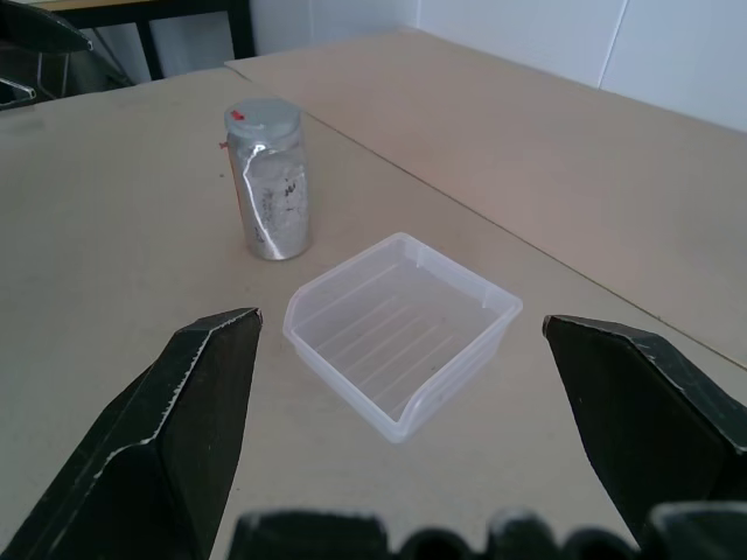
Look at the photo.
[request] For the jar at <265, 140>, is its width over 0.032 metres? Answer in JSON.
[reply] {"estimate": true}
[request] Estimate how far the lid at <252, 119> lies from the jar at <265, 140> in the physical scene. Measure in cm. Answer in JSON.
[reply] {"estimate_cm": 2.0}
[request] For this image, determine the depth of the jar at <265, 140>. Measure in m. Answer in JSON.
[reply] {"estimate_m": 0.305}
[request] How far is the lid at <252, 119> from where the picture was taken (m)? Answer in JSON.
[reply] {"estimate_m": 0.310}
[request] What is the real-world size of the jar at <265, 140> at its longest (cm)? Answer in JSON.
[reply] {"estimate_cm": 11.9}
